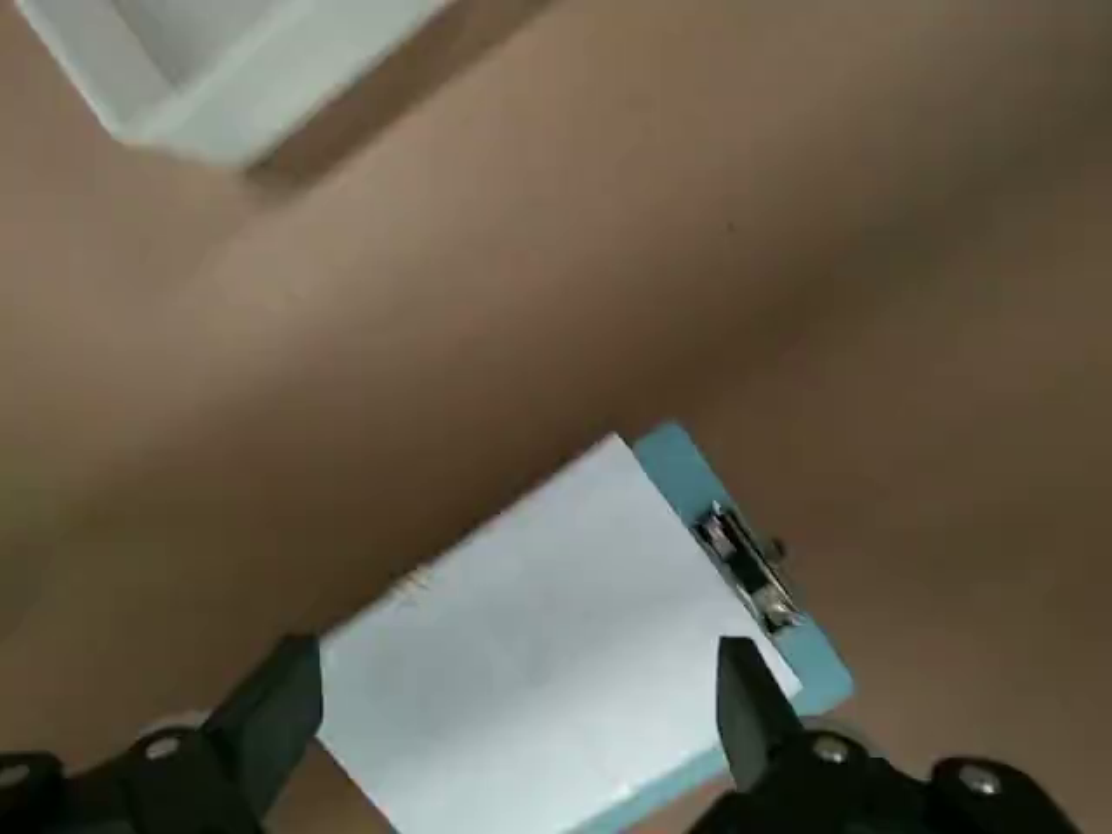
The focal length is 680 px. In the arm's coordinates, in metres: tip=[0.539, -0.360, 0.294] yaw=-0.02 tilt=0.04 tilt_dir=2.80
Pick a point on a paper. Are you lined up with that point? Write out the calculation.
Paper: pixel (530, 681)
Where the gripper would land: (572, 453)
Gap right in the picture ≈ -0.029 m
Gap up in the picture ≈ -0.160 m
Picture right, in the arm's axes = (cos(yaw), sin(yaw)) = (cos(-0.02), sin(-0.02)) = (1.000, -0.020)
Picture up, in the arm's axes = (-sin(yaw), cos(yaw)) = (0.020, 1.000)
Move = gap right × picture right + gap up × picture up = -0.029 × (1.000, -0.020) + (-0.160) × (0.020, 1.000) = (-0.032, -0.159) m
New position = tip + move = (0.539, -0.360) + (-0.032, -0.159) = (0.507, -0.519) m
Length of the move = √((-0.032)² + (-0.159)²) = 0.162 m
Lined up (within 0.02 m)? 0.162 ≥ 0.02, so no
